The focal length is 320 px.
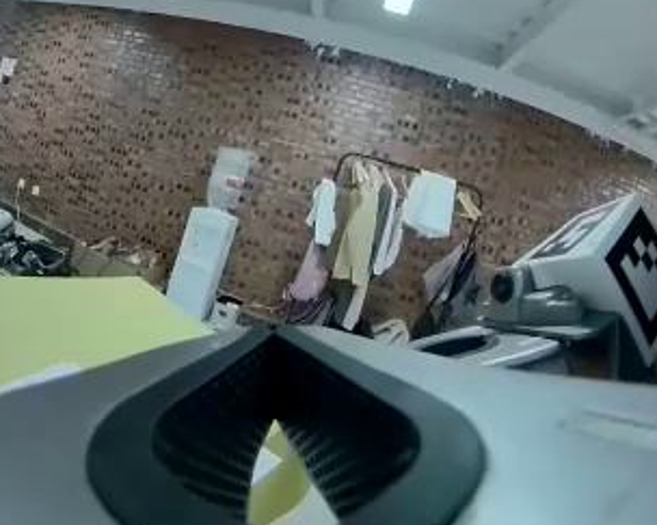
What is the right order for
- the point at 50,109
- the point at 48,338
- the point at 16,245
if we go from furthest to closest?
1. the point at 50,109
2. the point at 16,245
3. the point at 48,338

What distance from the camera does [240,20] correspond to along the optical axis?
226.3 cm

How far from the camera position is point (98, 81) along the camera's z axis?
2.262m

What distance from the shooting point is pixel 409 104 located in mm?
2471

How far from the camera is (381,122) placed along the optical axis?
8.141 ft

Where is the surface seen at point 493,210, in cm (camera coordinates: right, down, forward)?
(137.3, -37.2, 263.8)

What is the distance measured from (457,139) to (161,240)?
2613 millimetres

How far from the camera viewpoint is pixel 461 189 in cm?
221.6

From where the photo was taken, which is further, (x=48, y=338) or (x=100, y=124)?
(x=100, y=124)

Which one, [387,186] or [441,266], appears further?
[441,266]

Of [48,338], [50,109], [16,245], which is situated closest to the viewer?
[48,338]

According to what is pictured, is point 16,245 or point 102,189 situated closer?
point 16,245

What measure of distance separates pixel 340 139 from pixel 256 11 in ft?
4.648

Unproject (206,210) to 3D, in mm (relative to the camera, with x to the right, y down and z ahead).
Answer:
(-873, -352, 2222)

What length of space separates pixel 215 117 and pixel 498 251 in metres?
2.614

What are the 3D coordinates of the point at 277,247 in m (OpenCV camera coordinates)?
(-0.398, -0.113, 2.596)

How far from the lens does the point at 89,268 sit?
1.984 meters

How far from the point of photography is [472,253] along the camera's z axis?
2.235 metres

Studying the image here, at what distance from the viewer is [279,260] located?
2614mm

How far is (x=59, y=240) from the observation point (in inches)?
97.01

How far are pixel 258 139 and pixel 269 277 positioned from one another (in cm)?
113.2

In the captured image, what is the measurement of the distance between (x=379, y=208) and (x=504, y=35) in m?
1.979

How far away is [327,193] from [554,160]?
2.113m
